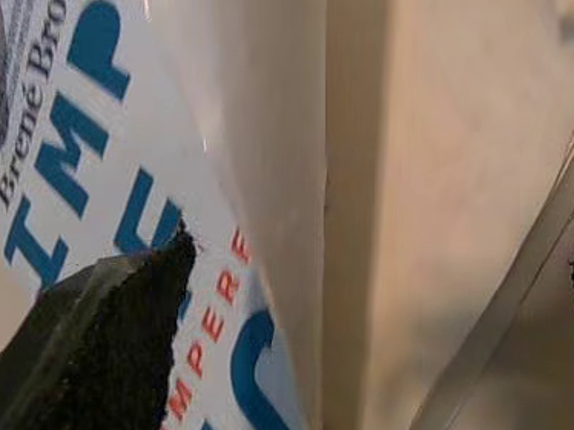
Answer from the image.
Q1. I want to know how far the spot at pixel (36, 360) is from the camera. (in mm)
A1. 68 mm

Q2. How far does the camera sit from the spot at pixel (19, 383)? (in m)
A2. 0.07 m

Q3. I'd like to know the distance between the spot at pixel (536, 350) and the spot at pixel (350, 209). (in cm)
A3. 5 cm

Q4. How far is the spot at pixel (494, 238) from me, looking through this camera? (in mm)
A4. 119 mm

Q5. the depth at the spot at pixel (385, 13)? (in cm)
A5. 15 cm

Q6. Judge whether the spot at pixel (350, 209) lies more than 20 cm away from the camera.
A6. No

